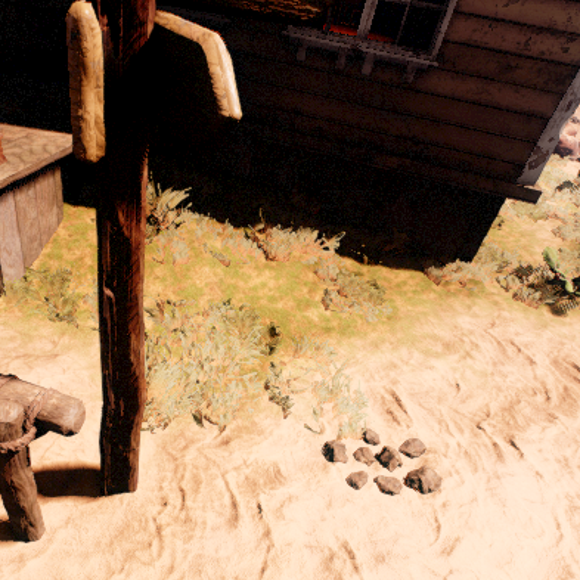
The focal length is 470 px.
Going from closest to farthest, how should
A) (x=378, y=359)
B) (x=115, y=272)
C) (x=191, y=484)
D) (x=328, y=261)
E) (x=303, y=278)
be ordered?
(x=115, y=272), (x=191, y=484), (x=378, y=359), (x=303, y=278), (x=328, y=261)

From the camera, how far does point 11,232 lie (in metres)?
3.45

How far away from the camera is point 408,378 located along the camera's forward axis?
12.7 ft

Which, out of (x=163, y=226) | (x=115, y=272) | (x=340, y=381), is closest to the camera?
(x=115, y=272)

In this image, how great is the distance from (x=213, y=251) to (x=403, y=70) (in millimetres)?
2527

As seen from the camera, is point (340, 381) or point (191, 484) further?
point (340, 381)

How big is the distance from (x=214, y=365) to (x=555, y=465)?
2.49 m

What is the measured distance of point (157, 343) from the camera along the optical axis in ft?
11.4

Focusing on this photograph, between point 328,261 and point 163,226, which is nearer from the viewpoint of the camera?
point 163,226

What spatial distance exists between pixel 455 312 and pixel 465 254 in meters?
1.17

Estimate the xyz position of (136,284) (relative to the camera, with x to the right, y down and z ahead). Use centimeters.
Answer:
(-58, -2, 172)

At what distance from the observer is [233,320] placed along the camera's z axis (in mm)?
3902

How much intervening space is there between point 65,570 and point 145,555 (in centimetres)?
38

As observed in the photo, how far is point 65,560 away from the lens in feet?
6.66

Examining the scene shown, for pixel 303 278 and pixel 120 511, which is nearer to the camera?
pixel 120 511

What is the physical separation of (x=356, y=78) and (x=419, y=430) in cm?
350

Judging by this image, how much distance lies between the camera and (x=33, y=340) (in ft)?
10.6

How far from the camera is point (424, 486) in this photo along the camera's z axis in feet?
9.60

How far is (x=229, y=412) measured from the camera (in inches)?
122

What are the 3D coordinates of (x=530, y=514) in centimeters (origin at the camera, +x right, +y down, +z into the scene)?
(146, 141, 300)

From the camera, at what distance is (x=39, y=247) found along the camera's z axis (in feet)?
12.7

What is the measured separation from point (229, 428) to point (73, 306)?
1611 mm

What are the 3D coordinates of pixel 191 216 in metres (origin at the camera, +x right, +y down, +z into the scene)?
(-0.98, -0.68, 4.57)
